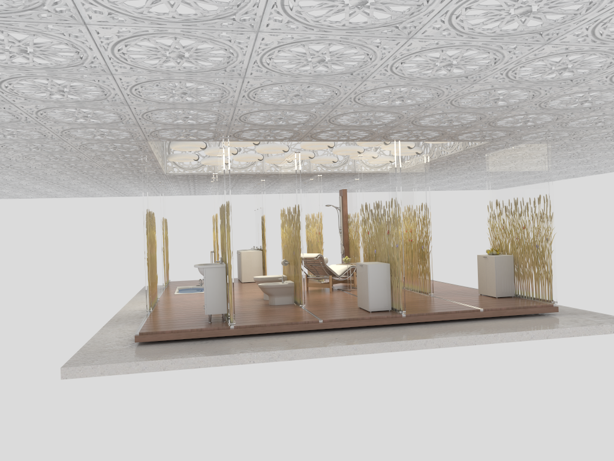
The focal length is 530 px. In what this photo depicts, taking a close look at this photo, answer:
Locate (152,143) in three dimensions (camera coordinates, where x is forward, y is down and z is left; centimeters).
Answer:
(958, -157, 278)

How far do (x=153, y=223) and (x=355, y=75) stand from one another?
18.6ft

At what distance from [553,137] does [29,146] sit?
9041 mm

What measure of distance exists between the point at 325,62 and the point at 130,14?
6.05 ft

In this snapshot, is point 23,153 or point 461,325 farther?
point 23,153

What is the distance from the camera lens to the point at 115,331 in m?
8.16

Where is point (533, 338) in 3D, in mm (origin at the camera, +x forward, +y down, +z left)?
(7131, 1443, -3044)

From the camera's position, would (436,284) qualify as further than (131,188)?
No

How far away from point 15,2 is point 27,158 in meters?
7.24

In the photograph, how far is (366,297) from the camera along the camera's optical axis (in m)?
8.17

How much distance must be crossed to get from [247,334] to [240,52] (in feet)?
13.3

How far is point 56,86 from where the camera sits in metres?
5.30

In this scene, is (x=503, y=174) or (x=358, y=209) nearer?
(x=503, y=174)

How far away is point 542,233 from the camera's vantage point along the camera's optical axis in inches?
333

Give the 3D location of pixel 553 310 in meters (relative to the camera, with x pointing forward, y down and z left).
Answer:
(8.24, 1.23, -3.82)

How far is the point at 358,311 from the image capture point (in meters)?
8.19

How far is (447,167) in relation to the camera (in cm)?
1384

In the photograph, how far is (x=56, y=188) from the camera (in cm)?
1588

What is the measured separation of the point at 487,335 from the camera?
22.9 ft

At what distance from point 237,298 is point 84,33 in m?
7.00

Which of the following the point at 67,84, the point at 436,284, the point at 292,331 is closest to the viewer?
the point at 67,84

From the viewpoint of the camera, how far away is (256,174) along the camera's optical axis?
13885 mm

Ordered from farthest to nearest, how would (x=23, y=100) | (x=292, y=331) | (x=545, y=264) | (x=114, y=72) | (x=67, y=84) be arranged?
(x=545, y=264) → (x=292, y=331) → (x=23, y=100) → (x=67, y=84) → (x=114, y=72)
